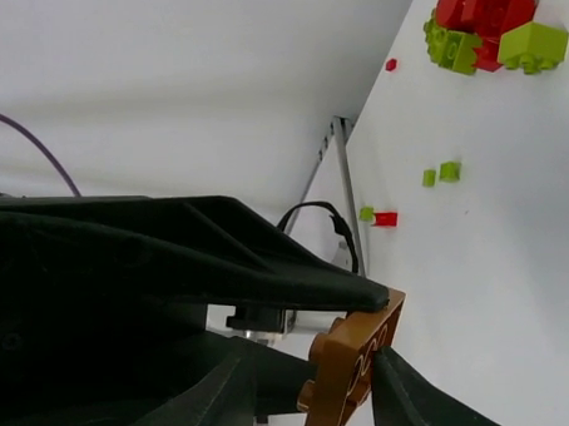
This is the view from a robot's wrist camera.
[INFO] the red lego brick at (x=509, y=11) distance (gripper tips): 0.338m.
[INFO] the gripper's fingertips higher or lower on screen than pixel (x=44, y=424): Higher.
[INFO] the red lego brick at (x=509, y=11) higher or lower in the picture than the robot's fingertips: Higher.
